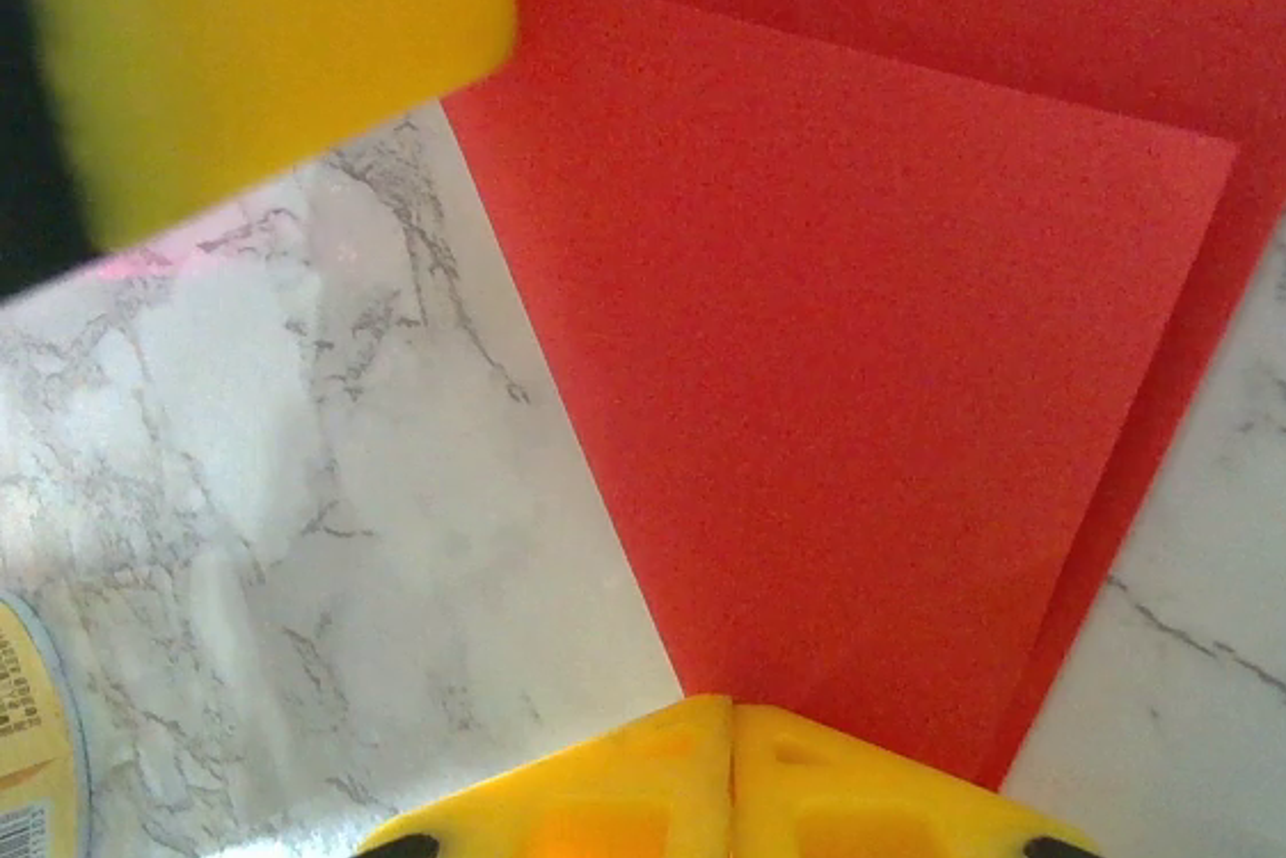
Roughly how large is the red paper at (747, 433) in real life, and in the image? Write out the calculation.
Real size ≈ 6.5 cm
Endpoints: (676, 665), (864, 54)
Size in the image = √((864 - 676)² + (665 - 54)²) = 639 px
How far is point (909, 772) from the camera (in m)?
0.07
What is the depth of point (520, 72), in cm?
10.1
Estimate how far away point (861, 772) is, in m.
0.07
